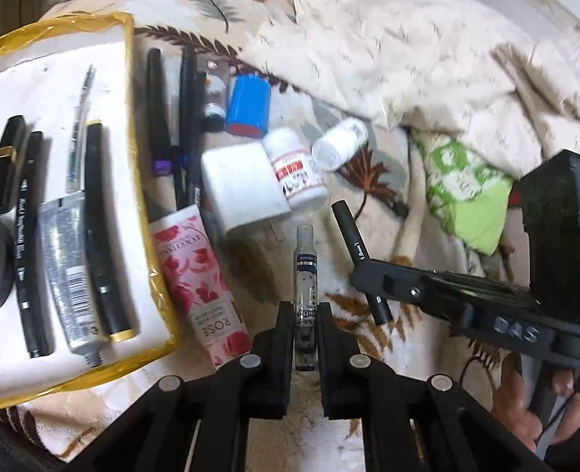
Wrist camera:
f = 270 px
The photo places the leaf-patterned blanket near (x=394, y=224) at a depth of 0.24 meters.
From the leaf-patterned blanket near (x=394, y=224) to the point at (x=91, y=208) it is 0.25 meters.
Measured from the camera, the yellow-edged tray near (x=117, y=135) is 0.15 meters away.
The real-world distance between the yellow-edged tray near (x=117, y=135) and the point at (x=92, y=160) is approximately 0.03 meters.
The point at (x=92, y=160) is at a depth of 0.14 meters.
The estimated depth of the point at (x=279, y=62) from the camera is 0.24 meters.
